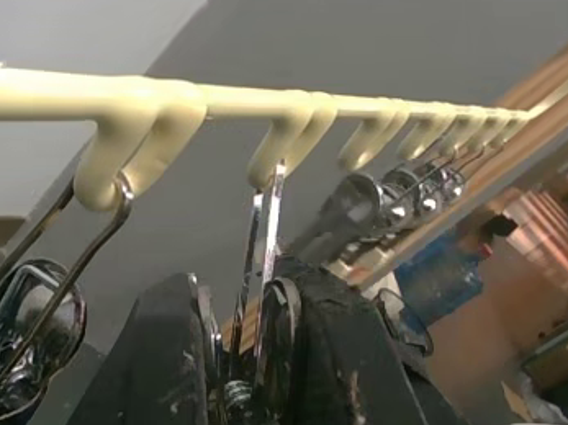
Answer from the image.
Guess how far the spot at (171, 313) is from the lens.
8 centimeters
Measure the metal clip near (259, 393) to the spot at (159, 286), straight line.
2 centimeters
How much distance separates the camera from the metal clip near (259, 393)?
9 centimeters
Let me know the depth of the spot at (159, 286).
9 centimeters
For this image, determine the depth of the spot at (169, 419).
6 centimeters
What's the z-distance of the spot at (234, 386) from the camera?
9 centimeters
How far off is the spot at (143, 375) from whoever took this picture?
7 centimeters
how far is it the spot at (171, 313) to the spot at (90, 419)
2 centimeters
